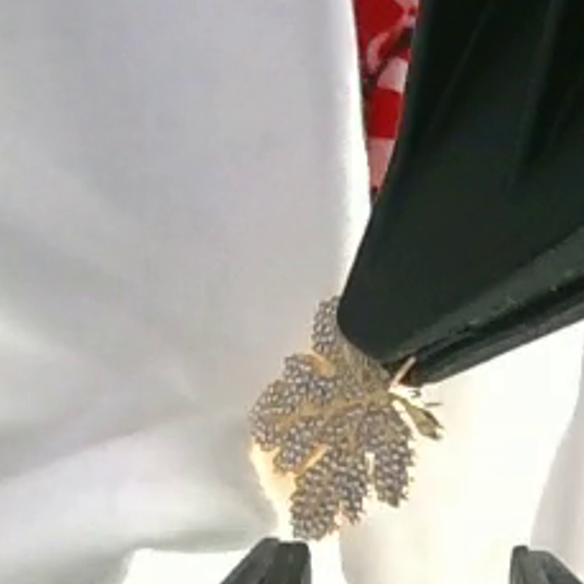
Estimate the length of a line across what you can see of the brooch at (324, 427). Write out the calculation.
Actual span ≈ 2.8 cm
Opposite edges: (279, 375), (388, 503)
Span in pixels = √((388 - 279)² + (503 - 375)²) = 168 px
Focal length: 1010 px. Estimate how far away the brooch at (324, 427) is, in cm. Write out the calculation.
Depth = focal length · actual span / span in pixels = 1010 · 2.8 / 168 = 16.8 cm
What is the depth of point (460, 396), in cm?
29.7
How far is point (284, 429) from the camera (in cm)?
16.1
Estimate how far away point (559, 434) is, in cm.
36.6
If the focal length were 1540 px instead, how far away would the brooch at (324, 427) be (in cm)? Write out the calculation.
Depth = focal length · actual span / span in pixels = 1540 · 2.8 / 168 = 25.7 cm
